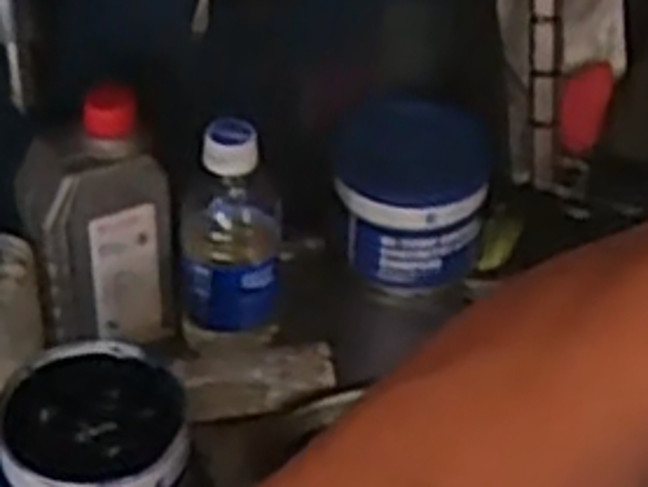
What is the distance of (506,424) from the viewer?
37.9cm

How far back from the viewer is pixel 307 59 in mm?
888

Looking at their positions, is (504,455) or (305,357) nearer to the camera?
(504,455)

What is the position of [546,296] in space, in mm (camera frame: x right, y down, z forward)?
(65, 16, 402)

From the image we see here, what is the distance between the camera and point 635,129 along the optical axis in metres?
0.958

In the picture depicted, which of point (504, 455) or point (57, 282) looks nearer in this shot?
point (504, 455)

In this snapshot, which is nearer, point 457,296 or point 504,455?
point 504,455

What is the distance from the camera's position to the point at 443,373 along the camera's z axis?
0.388m

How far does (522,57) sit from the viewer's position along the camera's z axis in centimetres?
88.3

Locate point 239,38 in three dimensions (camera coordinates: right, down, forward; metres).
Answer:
(-0.052, -0.126, 0.852)

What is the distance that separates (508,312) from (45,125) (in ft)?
1.464

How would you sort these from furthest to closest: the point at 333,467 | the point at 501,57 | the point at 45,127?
the point at 501,57 > the point at 45,127 > the point at 333,467

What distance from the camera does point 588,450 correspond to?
1.251 ft

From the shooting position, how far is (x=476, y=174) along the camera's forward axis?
0.948 m

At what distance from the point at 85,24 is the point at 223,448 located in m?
0.259

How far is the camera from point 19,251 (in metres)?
0.805

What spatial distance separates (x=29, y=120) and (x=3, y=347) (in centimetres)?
13.2

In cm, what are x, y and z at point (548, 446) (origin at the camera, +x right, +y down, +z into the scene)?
(6.3, 5.6, 37.9)

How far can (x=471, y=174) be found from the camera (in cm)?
95.1

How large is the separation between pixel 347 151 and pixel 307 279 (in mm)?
102

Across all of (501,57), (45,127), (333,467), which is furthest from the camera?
(501,57)

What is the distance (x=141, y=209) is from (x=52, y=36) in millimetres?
111

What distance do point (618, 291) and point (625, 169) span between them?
0.568m
